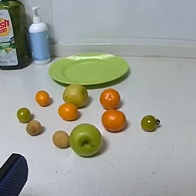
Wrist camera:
### Width across the green apple at pixel (86, 139), please. Give it in centimetres. Answer in JSON.
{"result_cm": 5.1}

### closer one? the yellow-green pear at pixel (75, 95) / the green apple at pixel (86, 139)
Answer in JSON.
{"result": "green apple"}

### what is distance between the empty green plate at pixel (89, 69) and the yellow-green pear at pixel (75, 95)
Give it in centimetres. Answer in JSON.
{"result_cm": 20.7}

### How far from the camera would you say the empty green plate at pixel (89, 69) is? Give it in centimetres. Answer in JSON.
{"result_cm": 60.8}

